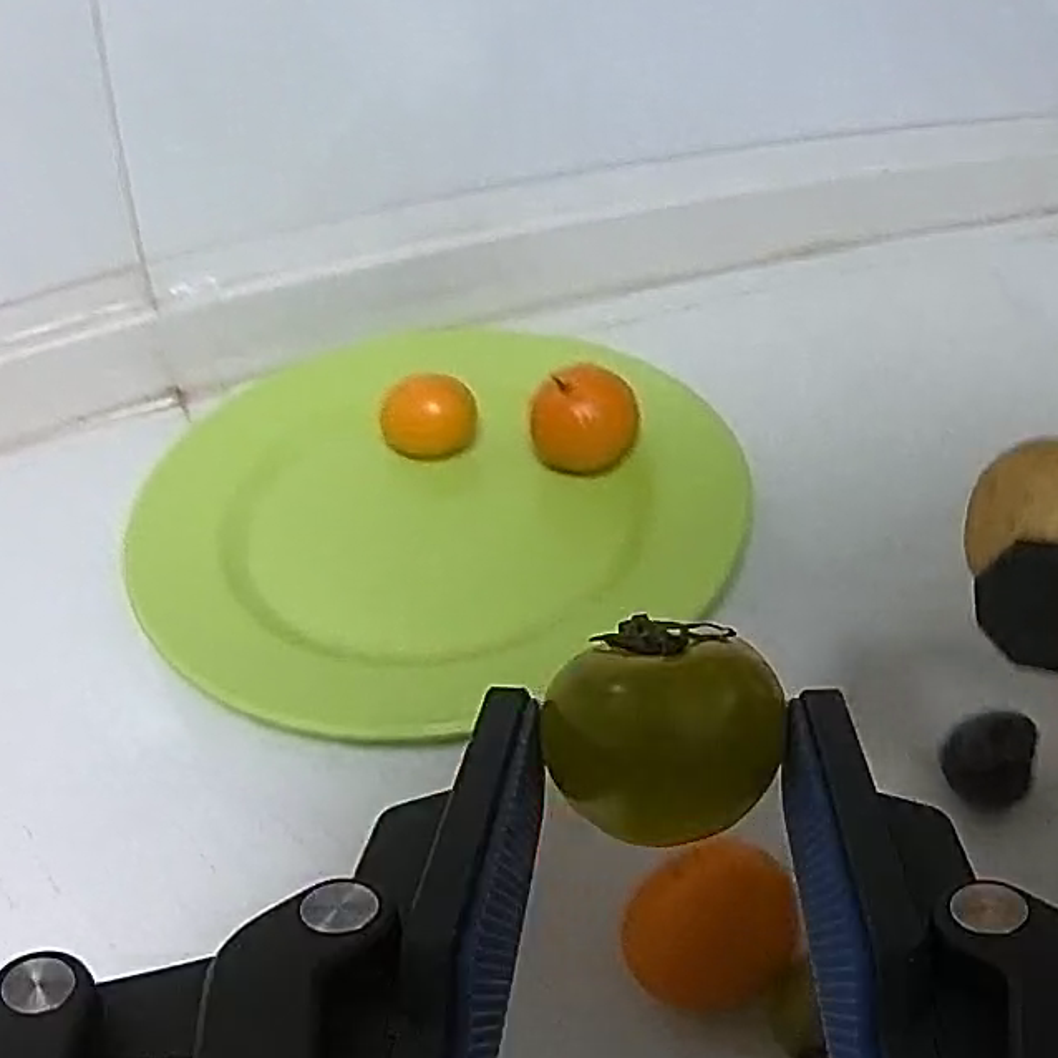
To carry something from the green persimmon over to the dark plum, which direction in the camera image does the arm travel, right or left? right
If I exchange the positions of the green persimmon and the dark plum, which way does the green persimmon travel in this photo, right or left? right
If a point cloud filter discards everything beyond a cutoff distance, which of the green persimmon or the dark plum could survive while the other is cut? the green persimmon
